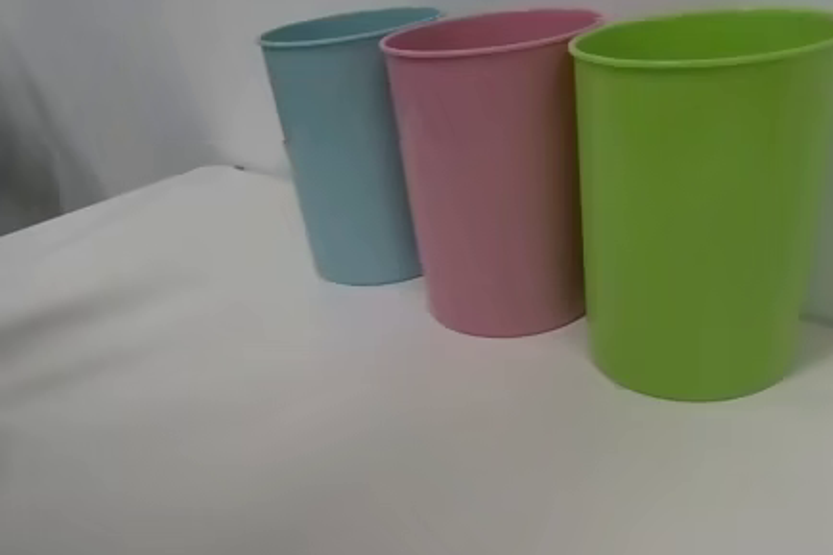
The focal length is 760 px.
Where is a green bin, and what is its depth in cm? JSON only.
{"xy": [701, 175], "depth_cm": 42.8}
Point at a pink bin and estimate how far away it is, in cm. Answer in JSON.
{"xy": [488, 131], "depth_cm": 52.0}
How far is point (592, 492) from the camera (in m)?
0.453
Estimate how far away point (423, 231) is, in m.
0.611
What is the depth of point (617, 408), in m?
0.520
